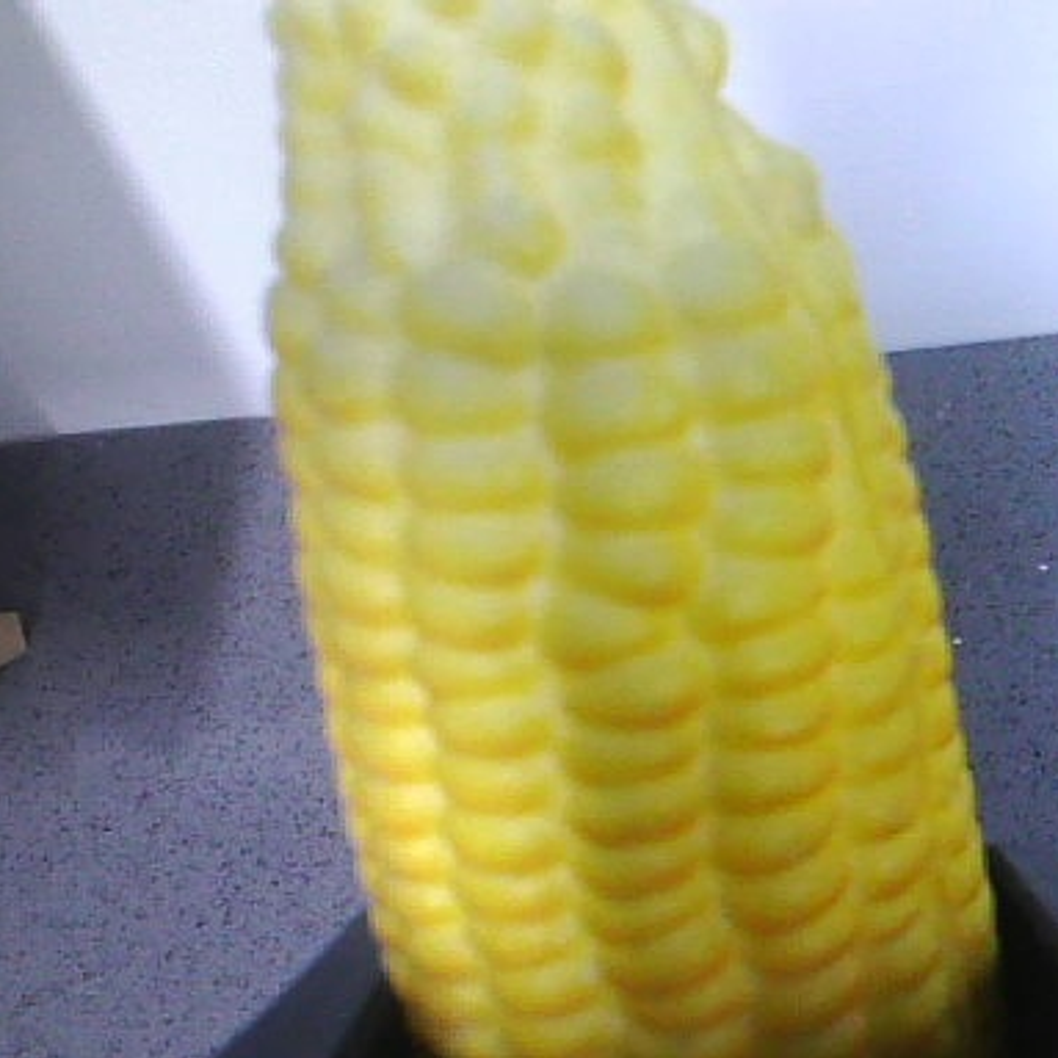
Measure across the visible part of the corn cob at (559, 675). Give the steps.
Actual size ≈ 4.2 cm
Edge pixels: (329, 714), (940, 612)
Apparent size = √((940 − 329)² + (714 − 612)²) = 619 px
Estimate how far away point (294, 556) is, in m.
0.555
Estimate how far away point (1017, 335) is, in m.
0.542
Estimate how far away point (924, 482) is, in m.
0.517
